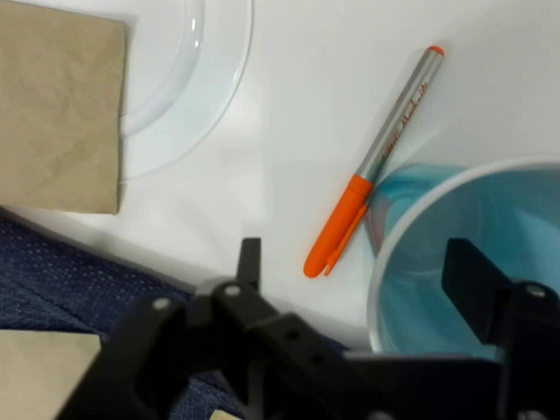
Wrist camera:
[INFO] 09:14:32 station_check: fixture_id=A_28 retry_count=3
<question>What is the depth value of the spot at pixel (451, 278)?</question>
<answer>6.2 inches</answer>
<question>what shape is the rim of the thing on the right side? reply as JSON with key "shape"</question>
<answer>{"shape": "round"}</answer>
<question>From this vantage point, how far off is the spot at pixel (441, 312)?</question>
<answer>9.2 inches</answer>
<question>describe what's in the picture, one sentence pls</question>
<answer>A dark gripper is over a white surface with an orange and silver pen, a light blue cup-like container, part of a clear plate, some brown paper-like pieces and dark blue fabric.</answer>
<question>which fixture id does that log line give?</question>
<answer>The fixture id is A_28.</answer>
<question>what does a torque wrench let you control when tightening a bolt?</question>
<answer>how much torque is applied</answer>
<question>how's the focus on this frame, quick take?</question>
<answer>a bit soft, still readable</answer>
